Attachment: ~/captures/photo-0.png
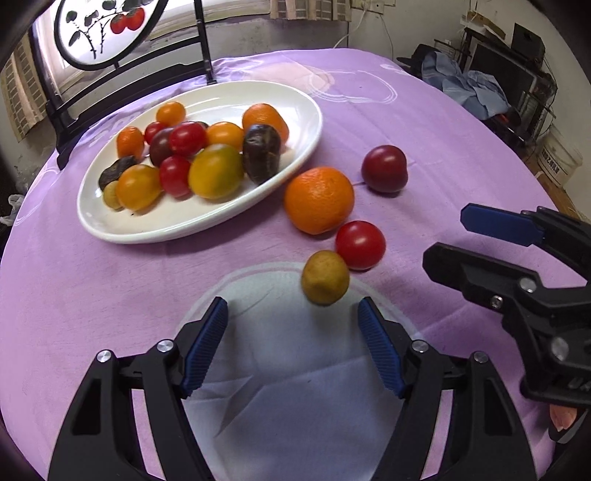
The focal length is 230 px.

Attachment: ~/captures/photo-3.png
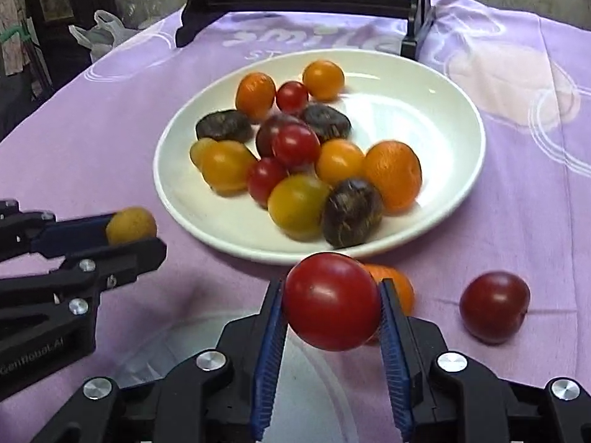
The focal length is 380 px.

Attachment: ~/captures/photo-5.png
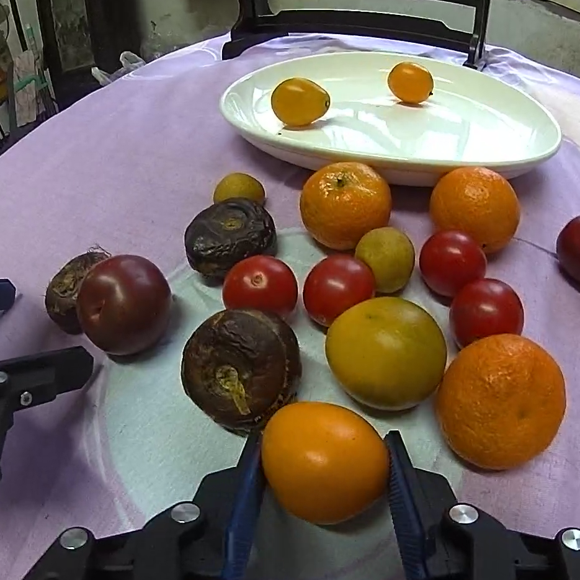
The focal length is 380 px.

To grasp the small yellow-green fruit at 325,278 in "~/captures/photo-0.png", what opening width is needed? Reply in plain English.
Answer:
Probably around 2.6cm.
